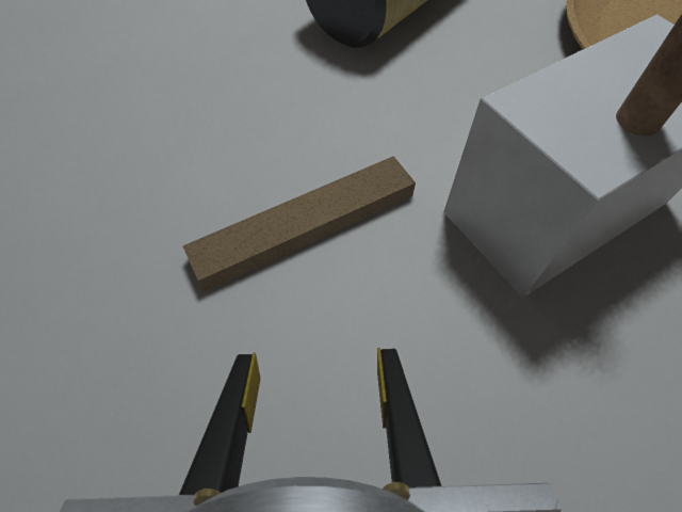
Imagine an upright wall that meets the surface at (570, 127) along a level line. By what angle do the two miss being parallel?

90 deg

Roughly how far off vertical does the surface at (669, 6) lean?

90 deg

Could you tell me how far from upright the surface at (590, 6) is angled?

67 deg

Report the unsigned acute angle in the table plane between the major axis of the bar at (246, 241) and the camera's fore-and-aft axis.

60 deg

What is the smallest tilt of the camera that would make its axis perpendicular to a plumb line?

59 deg

